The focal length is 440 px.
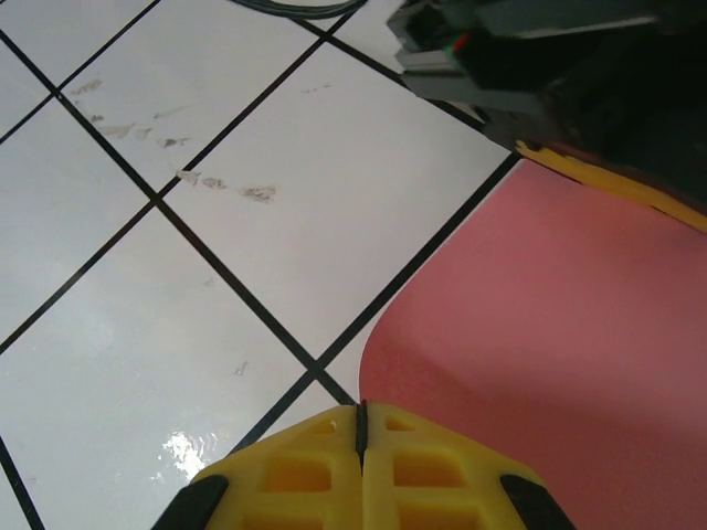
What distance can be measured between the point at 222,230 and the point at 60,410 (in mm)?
86

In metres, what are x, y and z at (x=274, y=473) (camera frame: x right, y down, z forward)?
(-0.013, 0.033, 0.071)

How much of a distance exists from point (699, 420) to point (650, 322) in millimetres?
26

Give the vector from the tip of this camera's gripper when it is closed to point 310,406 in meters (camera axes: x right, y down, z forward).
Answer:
(-0.015, 0.008, 0.041)

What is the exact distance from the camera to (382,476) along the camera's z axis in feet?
0.21

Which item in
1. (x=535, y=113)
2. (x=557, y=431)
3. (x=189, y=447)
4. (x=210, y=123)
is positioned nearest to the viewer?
(x=535, y=113)

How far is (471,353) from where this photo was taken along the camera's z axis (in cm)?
12.7

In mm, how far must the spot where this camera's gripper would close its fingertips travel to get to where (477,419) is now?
43

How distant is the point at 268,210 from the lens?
0.16m

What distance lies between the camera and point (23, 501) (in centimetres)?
14.5

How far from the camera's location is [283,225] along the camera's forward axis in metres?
0.16

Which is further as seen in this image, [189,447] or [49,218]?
[49,218]

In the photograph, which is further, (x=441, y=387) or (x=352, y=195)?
(x=352, y=195)

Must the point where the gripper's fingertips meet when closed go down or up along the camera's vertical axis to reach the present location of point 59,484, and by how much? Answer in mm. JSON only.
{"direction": "down", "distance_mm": 37}

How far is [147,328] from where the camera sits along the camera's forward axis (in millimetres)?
157

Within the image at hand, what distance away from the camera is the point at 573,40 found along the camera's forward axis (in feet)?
0.25

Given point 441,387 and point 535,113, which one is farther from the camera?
point 441,387

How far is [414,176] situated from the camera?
0.15 m

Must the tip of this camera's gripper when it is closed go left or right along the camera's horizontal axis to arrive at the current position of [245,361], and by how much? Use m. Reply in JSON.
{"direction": "left", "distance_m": 0.038}

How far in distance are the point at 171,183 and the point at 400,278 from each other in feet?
0.34

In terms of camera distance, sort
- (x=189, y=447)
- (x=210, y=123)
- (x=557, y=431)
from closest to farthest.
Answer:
(x=557, y=431) → (x=189, y=447) → (x=210, y=123)

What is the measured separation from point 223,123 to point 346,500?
0.541 feet

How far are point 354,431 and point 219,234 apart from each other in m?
0.11

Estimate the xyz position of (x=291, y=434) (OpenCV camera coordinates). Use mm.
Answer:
(-11, 29, 77)

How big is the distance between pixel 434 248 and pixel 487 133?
3.9 cm

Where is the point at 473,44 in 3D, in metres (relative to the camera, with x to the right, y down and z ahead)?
(0.024, -0.045, 0.087)

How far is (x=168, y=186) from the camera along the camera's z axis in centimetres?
17.9
